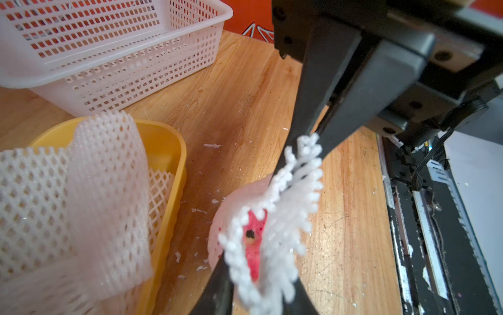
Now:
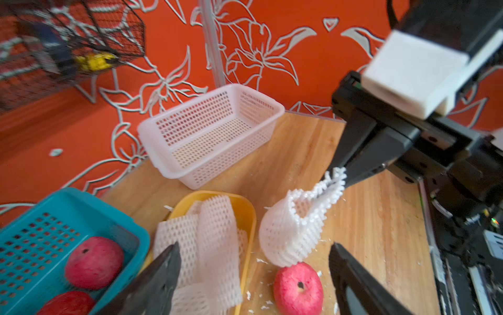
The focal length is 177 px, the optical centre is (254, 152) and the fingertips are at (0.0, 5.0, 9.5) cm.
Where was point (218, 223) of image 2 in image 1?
[105, 156]
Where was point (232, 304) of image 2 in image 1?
[129, 284]
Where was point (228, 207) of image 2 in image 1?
[129, 132]
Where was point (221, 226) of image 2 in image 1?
[111, 160]
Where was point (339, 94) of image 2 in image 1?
out of view
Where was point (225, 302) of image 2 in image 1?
[114, 284]
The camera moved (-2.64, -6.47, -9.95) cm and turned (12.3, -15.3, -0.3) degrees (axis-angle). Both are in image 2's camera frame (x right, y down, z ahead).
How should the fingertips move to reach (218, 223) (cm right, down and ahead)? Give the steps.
In image 1: (105, 156)
Lens distortion: small
With the camera's turn undone = (105, 156) rotated by (-12.3, 15.3, 0.3) degrees = (170, 191)
Parallax in x = 170 - 218 = -48 px
Pixels from centre = 170 - 254 = -84 px
Depth = (focal length * move right - pixels from centre * move ahead) / parallax = (177 * (-2.64) - (-84) * (-9.95)) / (-48) = (-467.28 - 835.8) / (-48) = -1303.08 / (-48) = 27.1 cm
Right of the camera ~ -5.5 cm
Down from the camera ~ 10.3 cm
From the fingertips = (right, down, depth) - fingertips = (-5.5, 10.3, 27.1) - (0.0, 5.0, 9.5) = (-5.5, 5.3, 17.6) cm
Between the fingers? no
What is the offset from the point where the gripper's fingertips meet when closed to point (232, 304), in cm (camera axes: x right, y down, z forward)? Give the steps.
In image 1: (129, 284)
Lens distortion: small
With the camera's turn undone = (129, 284) rotated by (-12.3, 15.3, 0.3) degrees = (173, 326)
Parallax in x = 173 - 232 = -59 px
Pixels from centre = 173 - 254 = -81 px
Depth = (focal length * move right - pixels from centre * move ahead) / parallax = (177 * (-2.64) - (-81) * (-9.95)) / (-59) = (-467.28 - 805.95) / (-59) = -1273.23 / (-59) = 21.6 cm
Right of the camera ~ -2.7 cm
Down from the camera ~ 17.5 cm
From the fingertips = (right, down, depth) - fingertips = (-2.7, 17.5, 21.6) - (0.0, 5.0, 9.5) = (-2.7, 12.5, 12.1) cm
Between the fingers? no
